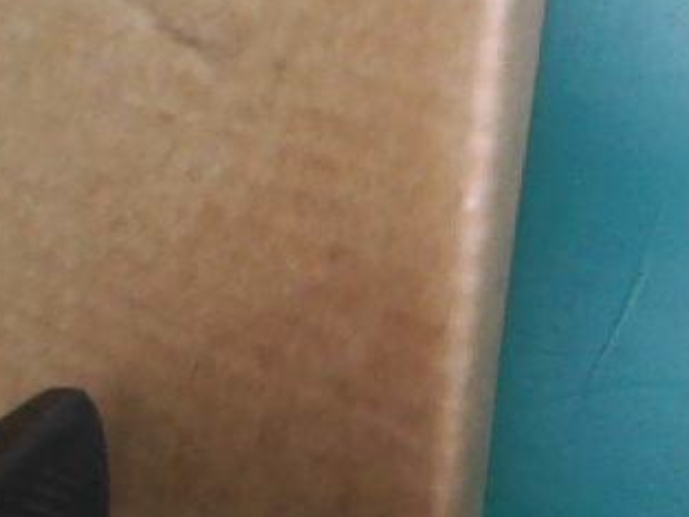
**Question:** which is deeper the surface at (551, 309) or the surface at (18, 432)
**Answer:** The surface at (551, 309).

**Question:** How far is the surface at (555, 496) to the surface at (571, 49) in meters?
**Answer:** I'd say 0.089 meters.

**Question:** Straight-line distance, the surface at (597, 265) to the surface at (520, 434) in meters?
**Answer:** 0.038 meters

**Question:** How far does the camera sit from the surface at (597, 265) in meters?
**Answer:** 0.205 meters, roughly.

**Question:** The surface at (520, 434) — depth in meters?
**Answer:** It's roughly 0.216 meters from the lens.

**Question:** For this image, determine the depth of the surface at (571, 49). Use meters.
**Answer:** Depth: 0.197 meters.

